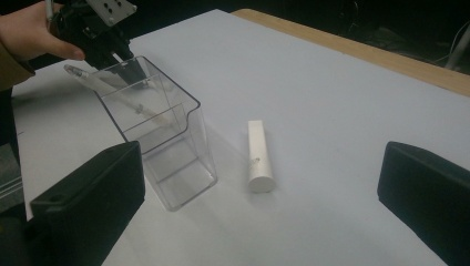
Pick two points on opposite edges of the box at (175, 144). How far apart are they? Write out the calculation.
True size ≈ 15.8 cm
Opposite edges: (127, 61), (202, 190)
Apparent size = sqrt((202 - 127)^2 + (190 - 61)^2) = 149 px
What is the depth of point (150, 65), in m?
0.25
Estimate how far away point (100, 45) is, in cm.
34.1
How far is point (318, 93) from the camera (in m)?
0.35
